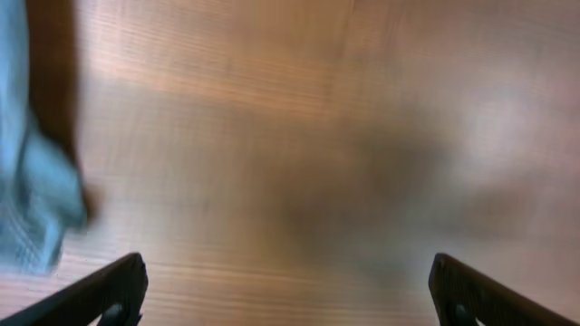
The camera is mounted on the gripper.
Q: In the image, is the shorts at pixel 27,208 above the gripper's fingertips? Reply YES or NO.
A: YES
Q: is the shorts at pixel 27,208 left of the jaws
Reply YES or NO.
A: YES
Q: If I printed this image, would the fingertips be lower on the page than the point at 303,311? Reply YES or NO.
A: NO
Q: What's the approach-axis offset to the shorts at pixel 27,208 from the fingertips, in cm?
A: 7.9 cm
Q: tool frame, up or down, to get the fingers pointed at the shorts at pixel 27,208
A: down
